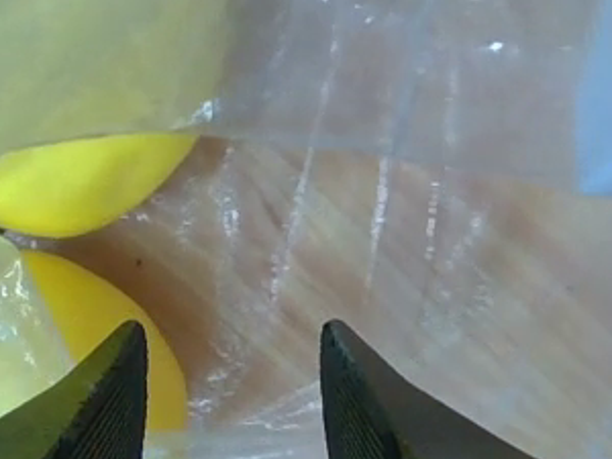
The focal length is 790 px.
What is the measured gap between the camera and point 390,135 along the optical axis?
20.8cm

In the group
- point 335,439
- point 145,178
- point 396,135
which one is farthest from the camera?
point 396,135

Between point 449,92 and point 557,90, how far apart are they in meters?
0.026

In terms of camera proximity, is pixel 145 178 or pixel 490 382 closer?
pixel 145 178

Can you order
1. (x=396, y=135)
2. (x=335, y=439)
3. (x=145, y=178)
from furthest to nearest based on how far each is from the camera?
(x=396, y=135)
(x=145, y=178)
(x=335, y=439)

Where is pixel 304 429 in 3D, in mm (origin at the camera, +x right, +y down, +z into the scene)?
(0, 58, 231)

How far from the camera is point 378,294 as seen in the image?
218mm

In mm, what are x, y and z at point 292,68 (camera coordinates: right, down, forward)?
(-4, -42, 207)

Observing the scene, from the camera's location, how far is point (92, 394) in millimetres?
104

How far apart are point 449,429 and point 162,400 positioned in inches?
4.74

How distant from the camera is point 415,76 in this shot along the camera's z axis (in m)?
0.204

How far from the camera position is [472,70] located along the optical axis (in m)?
0.201

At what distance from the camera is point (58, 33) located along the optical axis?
0.202m

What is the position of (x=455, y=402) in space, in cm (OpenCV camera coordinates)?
(4.1, 4.8, 22.2)

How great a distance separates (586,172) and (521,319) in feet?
0.136

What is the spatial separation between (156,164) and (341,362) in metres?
0.083

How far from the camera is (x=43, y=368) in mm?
175

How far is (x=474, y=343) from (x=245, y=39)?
0.101 m

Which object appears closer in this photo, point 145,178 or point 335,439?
point 335,439

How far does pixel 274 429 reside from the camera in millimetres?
233

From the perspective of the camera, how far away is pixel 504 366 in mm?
217

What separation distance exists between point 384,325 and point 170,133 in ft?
0.260
